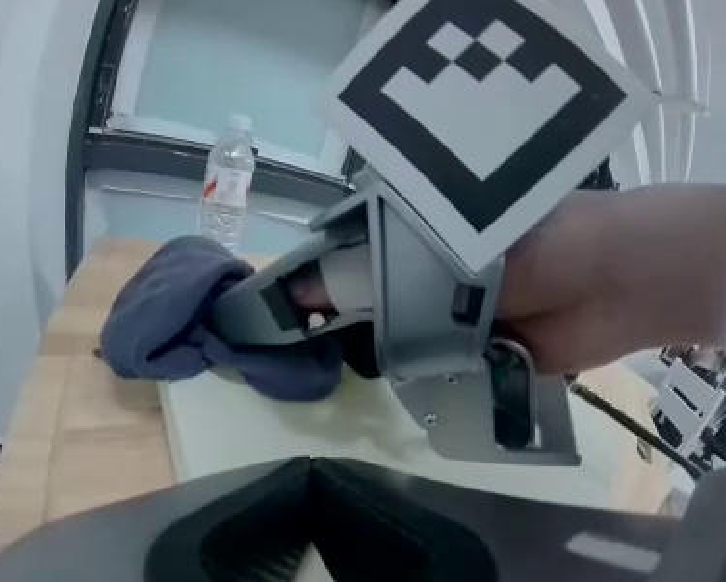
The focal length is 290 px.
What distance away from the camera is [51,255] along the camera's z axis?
1.451 feet

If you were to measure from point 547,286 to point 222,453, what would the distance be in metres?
0.135

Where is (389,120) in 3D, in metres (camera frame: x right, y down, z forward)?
(0.010, -0.052, 0.085)

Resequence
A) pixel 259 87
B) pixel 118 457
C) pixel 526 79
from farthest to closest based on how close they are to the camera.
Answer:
1. pixel 259 87
2. pixel 118 457
3. pixel 526 79

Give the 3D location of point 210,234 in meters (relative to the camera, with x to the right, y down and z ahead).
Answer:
(-0.210, -0.084, 0.370)

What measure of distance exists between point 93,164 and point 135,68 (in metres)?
0.297

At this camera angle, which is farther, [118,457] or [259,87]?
[259,87]

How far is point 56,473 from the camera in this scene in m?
0.083

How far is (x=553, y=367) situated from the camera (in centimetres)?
11.5

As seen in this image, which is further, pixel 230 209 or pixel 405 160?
pixel 230 209

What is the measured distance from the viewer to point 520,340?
0.117 metres

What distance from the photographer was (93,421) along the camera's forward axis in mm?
122

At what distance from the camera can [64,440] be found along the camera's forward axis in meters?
0.101

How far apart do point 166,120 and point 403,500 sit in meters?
0.990

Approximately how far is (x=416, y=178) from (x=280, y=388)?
0.111 metres

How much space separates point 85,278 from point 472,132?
1.343 ft

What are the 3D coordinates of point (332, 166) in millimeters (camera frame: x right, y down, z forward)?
(-102, -456, 1027)

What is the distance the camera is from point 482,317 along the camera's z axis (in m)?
0.091

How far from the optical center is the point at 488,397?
11.5 centimetres

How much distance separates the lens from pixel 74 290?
229 millimetres

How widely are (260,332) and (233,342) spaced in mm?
20

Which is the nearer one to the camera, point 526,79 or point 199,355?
point 526,79

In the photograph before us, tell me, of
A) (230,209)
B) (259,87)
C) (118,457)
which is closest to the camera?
(118,457)
